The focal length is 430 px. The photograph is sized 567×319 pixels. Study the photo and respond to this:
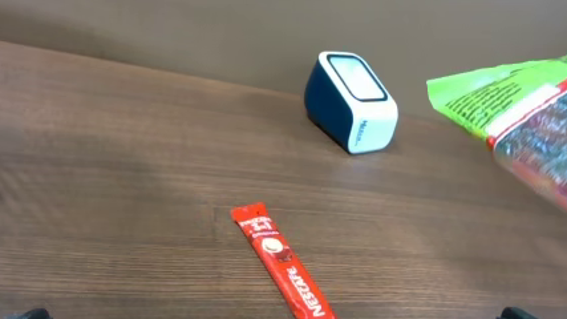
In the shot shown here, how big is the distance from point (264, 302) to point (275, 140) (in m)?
0.246

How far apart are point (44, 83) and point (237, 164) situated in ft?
0.766

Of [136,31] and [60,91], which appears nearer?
[60,91]

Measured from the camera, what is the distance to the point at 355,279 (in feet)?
1.178

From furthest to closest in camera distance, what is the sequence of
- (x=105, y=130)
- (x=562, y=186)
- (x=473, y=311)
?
1. (x=105, y=130)
2. (x=473, y=311)
3. (x=562, y=186)

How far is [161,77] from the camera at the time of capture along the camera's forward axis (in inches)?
22.47

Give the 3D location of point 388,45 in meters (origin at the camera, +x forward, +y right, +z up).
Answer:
(0.650, 0.156, 0.168)

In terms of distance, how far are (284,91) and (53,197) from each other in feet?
1.287

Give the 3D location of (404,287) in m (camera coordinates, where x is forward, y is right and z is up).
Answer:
(0.368, 0.104, -0.111)

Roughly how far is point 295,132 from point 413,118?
266 millimetres

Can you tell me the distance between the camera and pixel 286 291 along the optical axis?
31.5cm

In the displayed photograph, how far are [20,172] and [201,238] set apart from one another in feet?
0.518

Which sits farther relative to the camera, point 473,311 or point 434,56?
point 434,56

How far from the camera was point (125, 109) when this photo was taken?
477mm

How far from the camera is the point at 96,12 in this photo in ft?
1.760

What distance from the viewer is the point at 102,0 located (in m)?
0.530

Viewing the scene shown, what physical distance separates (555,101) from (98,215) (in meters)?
0.322

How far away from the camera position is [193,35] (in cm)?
57.8

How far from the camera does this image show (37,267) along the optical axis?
0.909ft

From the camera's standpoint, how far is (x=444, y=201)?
52.2 centimetres

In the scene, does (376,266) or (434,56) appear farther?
(434,56)

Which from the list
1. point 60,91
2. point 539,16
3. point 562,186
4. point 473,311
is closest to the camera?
point 562,186

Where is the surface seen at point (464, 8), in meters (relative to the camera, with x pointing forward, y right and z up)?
(0.642, 0.265, 0.220)
